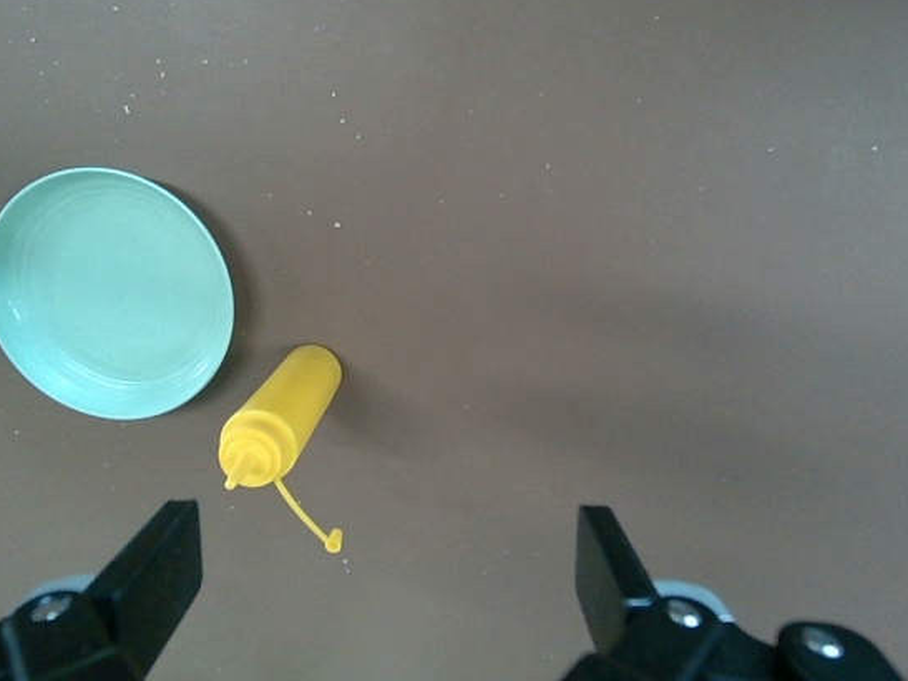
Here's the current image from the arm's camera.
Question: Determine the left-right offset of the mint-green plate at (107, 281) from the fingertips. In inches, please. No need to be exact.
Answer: left 10 inches

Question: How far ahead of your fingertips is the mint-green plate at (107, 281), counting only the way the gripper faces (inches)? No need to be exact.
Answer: 14 inches

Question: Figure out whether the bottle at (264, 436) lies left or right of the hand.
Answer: left

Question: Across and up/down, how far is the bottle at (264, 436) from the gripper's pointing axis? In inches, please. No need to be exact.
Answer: left 3 inches, then down 2 inches

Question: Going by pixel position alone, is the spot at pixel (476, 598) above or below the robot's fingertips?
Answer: below

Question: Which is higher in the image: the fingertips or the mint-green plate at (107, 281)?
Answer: the mint-green plate at (107, 281)

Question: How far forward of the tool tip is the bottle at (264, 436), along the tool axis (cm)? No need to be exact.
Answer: 21 centimetres

